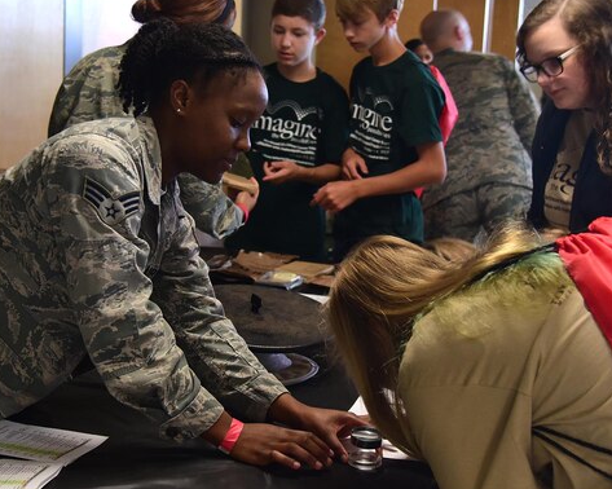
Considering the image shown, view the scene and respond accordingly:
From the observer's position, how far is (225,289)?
6.27 feet

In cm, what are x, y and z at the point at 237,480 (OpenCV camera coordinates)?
(-9, 31, 118)

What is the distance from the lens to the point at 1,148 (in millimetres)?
3274

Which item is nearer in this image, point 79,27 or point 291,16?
point 291,16

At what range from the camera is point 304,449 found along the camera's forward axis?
1240 mm

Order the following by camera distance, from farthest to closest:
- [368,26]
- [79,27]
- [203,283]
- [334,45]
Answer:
1. [334,45]
2. [79,27]
3. [368,26]
4. [203,283]

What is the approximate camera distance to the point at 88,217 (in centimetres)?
113

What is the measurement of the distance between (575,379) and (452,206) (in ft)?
8.18

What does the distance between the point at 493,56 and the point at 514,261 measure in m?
2.77

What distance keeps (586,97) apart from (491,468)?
38.7 inches

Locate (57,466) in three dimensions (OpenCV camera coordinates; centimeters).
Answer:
(-33, 30, 117)

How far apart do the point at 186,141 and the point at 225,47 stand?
0.15 metres

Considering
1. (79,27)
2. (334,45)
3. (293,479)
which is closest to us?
(293,479)

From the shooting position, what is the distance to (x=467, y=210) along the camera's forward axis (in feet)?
11.3

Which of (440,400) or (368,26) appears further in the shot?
(368,26)

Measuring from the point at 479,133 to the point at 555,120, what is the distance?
1.55 meters

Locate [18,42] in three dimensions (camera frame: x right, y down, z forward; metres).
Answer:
(-1.10, -0.78, 3.30)

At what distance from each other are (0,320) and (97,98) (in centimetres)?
96

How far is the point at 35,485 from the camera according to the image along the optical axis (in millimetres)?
1102

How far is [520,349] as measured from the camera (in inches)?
38.7

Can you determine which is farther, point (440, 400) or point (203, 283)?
point (203, 283)

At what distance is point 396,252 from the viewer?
45.6 inches

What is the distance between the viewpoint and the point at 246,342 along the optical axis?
1.57 metres
